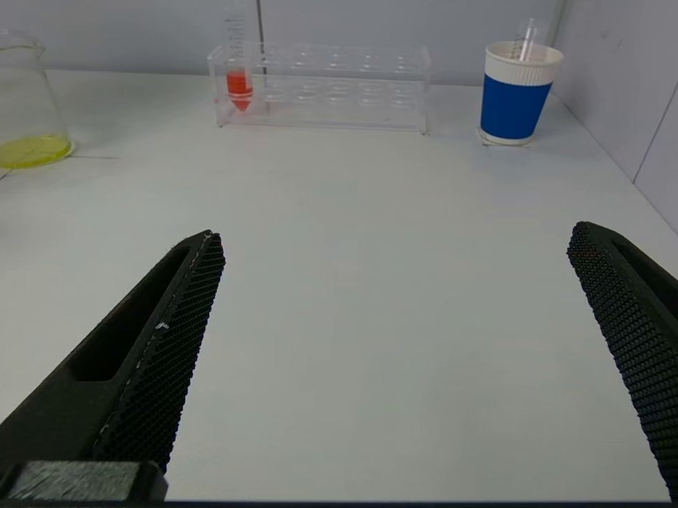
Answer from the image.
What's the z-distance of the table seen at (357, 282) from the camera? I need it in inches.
12.6
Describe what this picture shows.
Two black gripper fingers reach over a white surface, with a beaker of yellow liquid, a clear rack holding a tube of red liquid, and a blue and white cup at the back.
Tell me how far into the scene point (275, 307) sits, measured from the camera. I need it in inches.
11.9
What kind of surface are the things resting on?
A plain white tabletop
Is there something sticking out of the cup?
Yes, a clear tube-like object is sticking out of it.
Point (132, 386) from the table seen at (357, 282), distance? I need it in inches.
9.7
